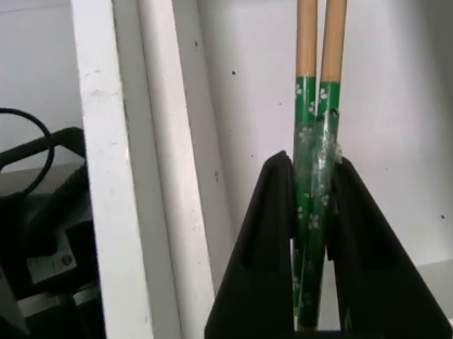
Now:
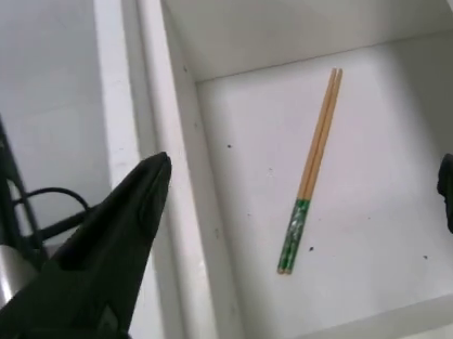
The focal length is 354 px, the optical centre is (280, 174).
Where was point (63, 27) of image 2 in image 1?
out of view
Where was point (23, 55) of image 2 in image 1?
out of view
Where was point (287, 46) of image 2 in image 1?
out of view
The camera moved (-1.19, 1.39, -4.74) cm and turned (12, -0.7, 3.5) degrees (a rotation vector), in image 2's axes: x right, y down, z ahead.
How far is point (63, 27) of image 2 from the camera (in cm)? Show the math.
Match in image 1: out of view, so can't triangulate
Estimated depth ≈ 84.4 cm
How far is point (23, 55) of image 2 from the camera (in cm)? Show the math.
Match in image 1: out of view, so can't triangulate
Estimated depth ≈ 83.2 cm
